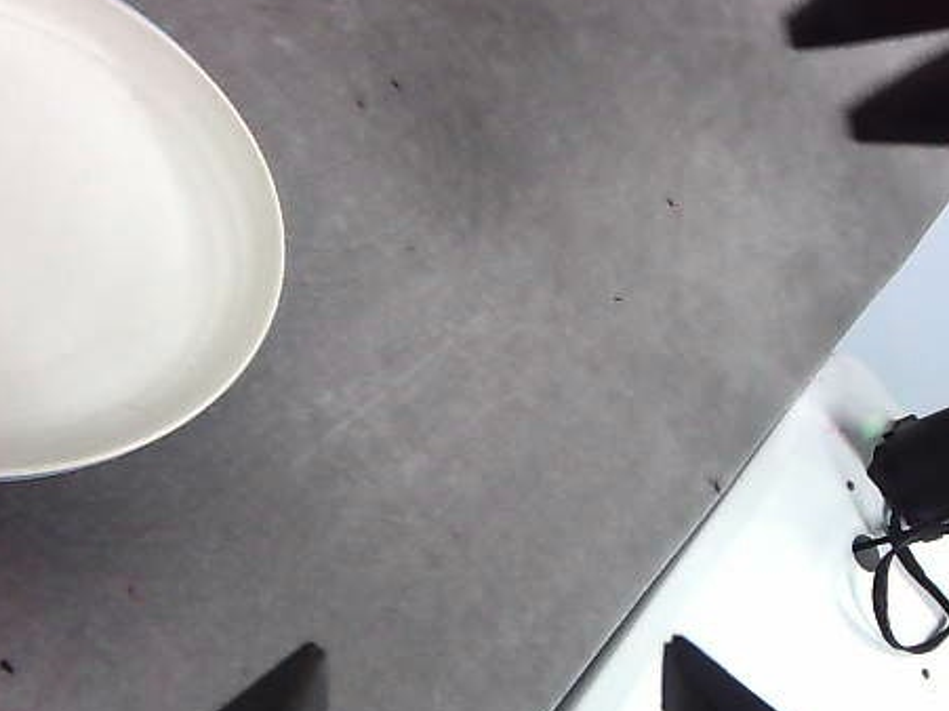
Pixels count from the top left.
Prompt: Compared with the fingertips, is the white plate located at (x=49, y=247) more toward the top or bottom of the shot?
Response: Top.

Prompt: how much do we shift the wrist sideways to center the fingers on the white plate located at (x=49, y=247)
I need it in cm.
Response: 16 centimeters left.

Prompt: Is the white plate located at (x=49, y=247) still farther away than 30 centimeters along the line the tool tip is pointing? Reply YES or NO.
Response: NO.

